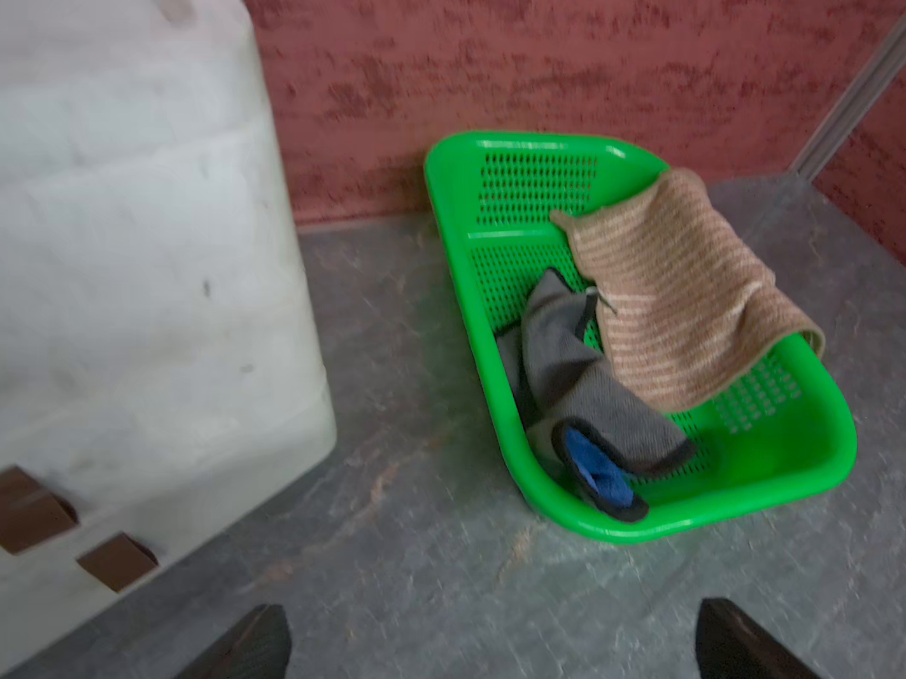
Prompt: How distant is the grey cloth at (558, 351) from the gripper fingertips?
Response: 28.5 cm

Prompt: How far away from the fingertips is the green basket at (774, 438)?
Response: 33.2 cm

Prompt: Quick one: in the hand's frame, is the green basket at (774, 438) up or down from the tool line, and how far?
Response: 10.6 cm down

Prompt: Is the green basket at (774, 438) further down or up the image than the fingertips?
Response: up

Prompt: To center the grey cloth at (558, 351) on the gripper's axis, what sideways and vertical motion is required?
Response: 5.5 cm right, 5.8 cm down

